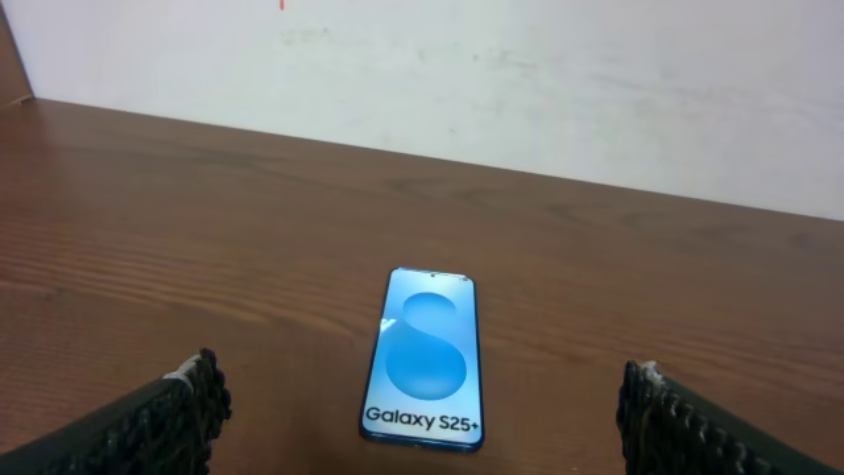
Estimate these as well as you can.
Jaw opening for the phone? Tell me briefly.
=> Around 7.4 centimetres, I'd say.
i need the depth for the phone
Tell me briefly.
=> 26.7 centimetres, roughly.
